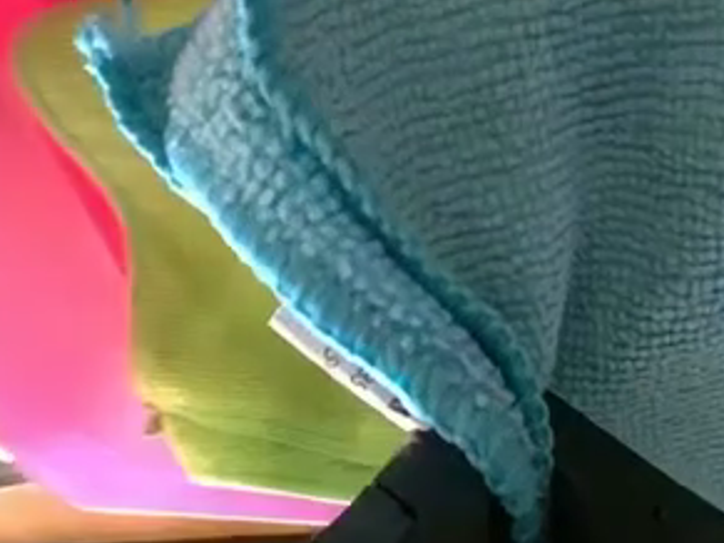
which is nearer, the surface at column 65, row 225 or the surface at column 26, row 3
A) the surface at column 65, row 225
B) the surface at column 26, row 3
B

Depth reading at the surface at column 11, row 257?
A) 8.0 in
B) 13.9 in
A

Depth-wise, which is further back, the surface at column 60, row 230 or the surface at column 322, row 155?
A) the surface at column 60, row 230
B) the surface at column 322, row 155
A

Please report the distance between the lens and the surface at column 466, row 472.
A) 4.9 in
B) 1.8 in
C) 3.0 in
C

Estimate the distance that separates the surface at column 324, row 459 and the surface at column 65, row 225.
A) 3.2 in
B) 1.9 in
A

